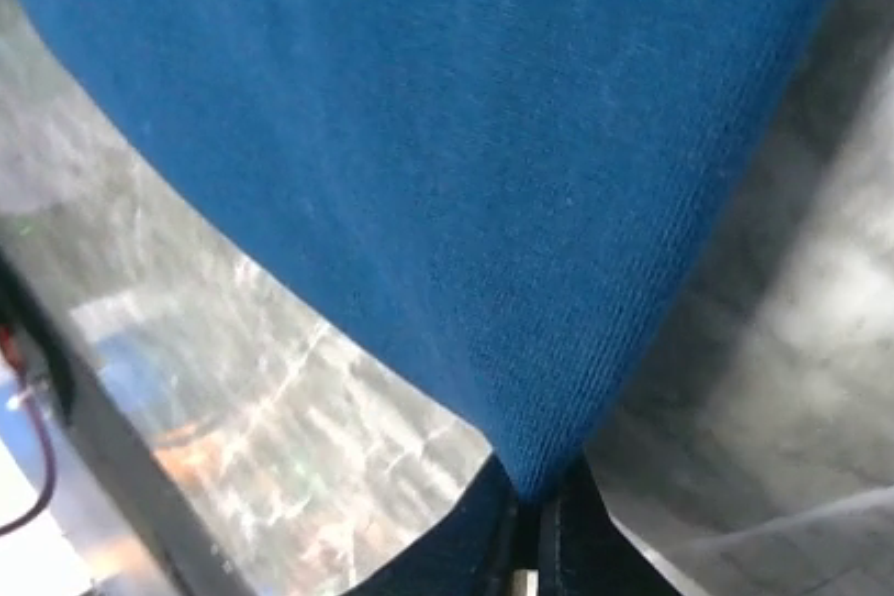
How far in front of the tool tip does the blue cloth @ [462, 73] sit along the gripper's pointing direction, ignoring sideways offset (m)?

It's 0.019 meters.

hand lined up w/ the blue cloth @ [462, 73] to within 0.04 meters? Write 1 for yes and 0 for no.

0

